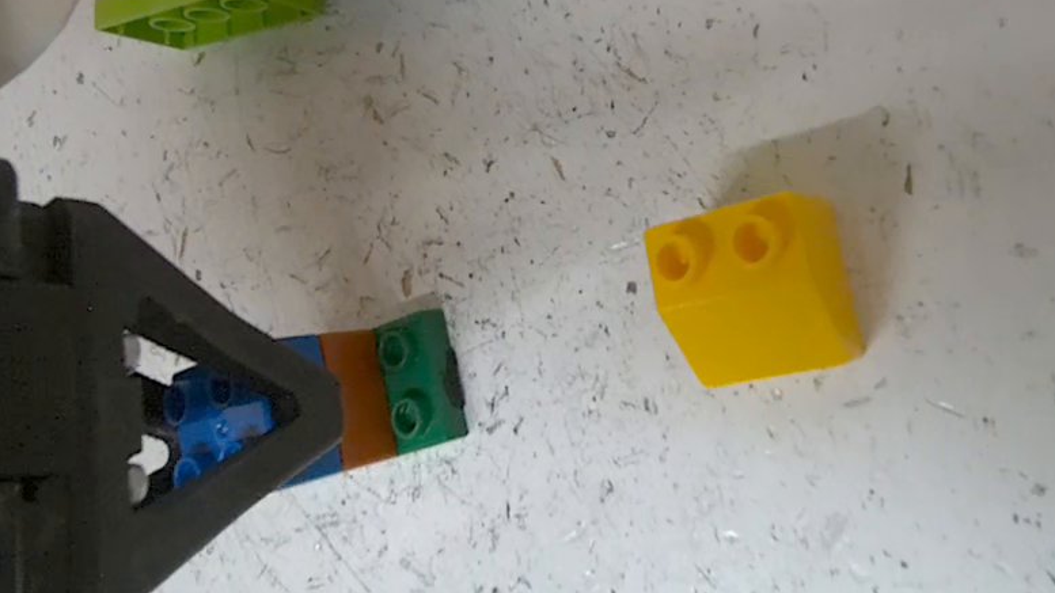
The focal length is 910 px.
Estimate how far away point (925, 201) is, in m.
0.188
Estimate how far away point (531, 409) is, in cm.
22.9
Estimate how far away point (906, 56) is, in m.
0.192
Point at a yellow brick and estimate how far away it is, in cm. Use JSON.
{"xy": [748, 263], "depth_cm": 17.0}
